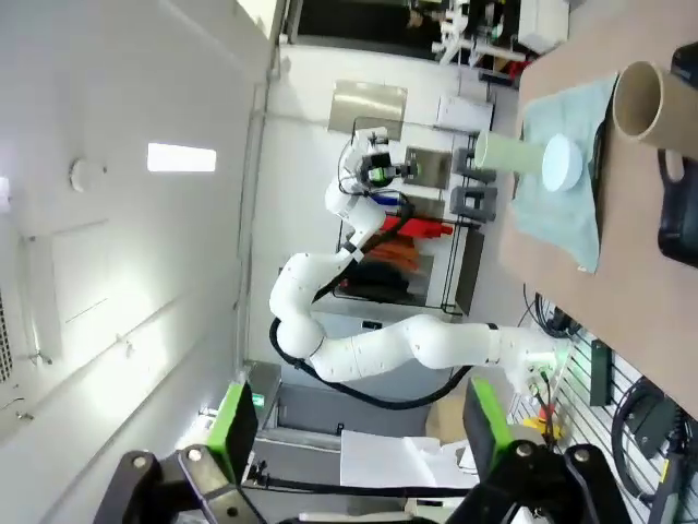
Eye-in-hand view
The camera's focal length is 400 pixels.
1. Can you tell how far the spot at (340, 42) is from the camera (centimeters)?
378
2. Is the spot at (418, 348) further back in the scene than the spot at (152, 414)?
No
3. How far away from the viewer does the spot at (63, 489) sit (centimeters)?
136
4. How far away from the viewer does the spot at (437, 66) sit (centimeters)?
376
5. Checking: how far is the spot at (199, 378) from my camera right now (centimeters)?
329
